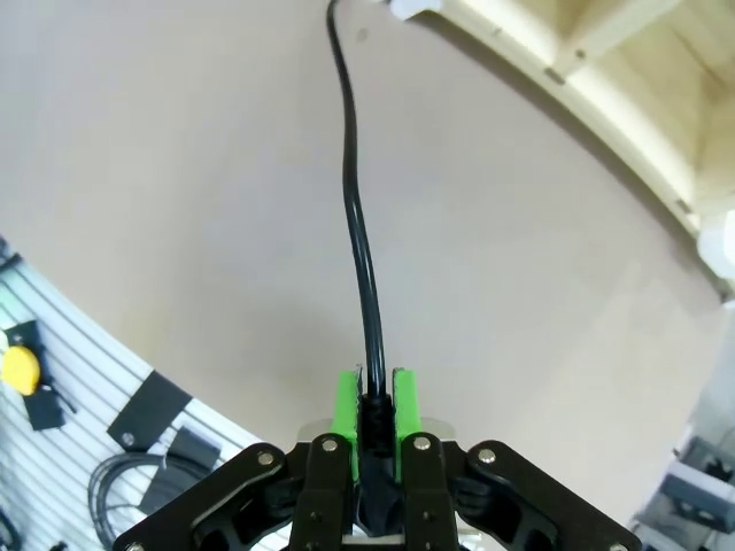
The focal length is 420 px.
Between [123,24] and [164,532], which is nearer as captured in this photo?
[164,532]

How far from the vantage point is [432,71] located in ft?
1.17

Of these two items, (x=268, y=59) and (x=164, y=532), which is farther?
(x=268, y=59)

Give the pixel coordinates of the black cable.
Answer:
[358,230]

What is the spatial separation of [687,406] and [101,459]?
77.5 cm

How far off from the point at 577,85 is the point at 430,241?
194 millimetres

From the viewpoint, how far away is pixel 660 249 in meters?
0.40

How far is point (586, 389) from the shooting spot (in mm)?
385

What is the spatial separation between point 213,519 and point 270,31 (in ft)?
1.28

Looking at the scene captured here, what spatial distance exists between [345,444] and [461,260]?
28.2 centimetres

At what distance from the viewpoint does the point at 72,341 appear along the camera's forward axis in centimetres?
43.6

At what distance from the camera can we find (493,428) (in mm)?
370

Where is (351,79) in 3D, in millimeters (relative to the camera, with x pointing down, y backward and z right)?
(-184, -345, -19)

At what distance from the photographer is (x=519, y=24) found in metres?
0.29

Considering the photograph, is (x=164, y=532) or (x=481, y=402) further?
(x=481, y=402)

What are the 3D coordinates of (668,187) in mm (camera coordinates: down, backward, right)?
(-95, -330, 292)

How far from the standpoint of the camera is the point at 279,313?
0.34 meters

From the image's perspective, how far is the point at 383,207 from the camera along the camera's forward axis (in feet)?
1.15
